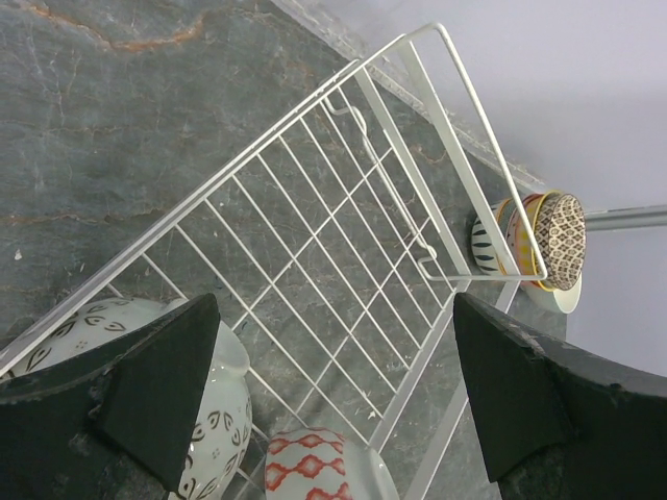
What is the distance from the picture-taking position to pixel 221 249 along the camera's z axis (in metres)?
0.319

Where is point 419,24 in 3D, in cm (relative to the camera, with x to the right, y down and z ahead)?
(7.2, -20.4, 36.6)

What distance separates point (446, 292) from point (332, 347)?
19.2 centimetres

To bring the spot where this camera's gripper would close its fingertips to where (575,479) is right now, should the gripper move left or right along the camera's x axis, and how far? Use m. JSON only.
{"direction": "right", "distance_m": 0.045}

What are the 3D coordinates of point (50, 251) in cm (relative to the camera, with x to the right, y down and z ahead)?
(-17.7, 0.1, 24.6)

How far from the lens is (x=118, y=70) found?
0.275 metres

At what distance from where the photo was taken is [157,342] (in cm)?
10.1

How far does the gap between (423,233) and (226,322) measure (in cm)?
26.4

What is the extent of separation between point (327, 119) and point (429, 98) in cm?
10.5

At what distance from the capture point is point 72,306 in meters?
0.163

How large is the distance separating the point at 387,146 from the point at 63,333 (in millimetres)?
365

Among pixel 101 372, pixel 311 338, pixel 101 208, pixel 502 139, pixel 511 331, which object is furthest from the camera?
pixel 502 139

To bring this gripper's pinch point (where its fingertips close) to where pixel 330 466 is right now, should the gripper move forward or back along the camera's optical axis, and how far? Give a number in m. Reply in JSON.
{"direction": "forward", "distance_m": 0.093}

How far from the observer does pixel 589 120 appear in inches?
18.65

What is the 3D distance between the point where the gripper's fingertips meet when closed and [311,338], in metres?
0.233

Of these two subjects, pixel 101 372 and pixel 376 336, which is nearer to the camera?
pixel 101 372

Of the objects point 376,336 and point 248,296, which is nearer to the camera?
point 248,296

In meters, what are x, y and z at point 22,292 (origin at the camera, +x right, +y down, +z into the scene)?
(-0.187, 0.025, 0.236)

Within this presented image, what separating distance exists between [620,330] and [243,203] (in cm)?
72.3

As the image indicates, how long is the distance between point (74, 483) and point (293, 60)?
1.216ft

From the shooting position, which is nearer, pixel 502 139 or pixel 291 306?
pixel 291 306

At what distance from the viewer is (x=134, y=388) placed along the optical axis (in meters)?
0.089

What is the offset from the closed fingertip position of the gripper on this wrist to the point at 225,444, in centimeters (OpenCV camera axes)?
(-4.6, 6.3, 2.1)

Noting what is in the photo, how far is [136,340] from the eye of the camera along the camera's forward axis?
0.330ft

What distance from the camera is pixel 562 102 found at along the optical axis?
1.469 ft

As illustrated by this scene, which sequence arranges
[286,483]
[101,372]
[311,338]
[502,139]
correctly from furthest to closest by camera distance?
[502,139], [311,338], [286,483], [101,372]

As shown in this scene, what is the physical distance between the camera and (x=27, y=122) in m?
0.241
